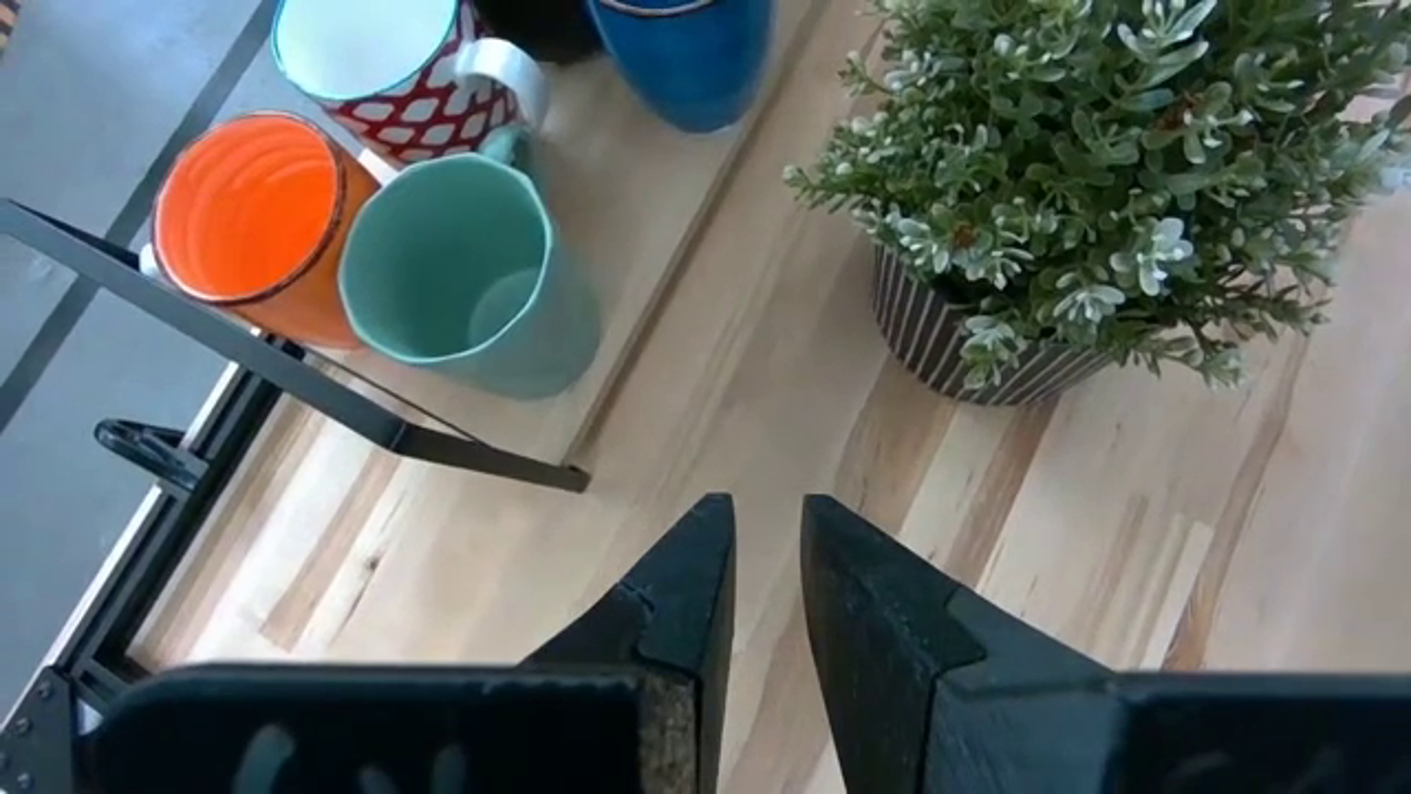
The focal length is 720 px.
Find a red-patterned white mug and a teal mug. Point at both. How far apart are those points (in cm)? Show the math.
Red-patterned white mug: at (424, 84), depth ≈ 29.4 cm
Teal mug: at (464, 285), depth ≈ 34.8 cm
Difference across the image ≈ 7.5 cm
Depth difference = 34.8 - 29.4 = 5.4 cm
Total distance = √(difference across the image² + depth difference²) = √(7.5² + 5.4²) = 9.2 cm
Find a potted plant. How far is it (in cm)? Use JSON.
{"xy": [1105, 175], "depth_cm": 19.3}
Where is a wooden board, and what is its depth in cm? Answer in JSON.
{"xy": [633, 175], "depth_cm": 38.4}
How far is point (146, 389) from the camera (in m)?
1.43
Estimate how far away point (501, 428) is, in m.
0.36
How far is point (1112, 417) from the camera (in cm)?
36.1
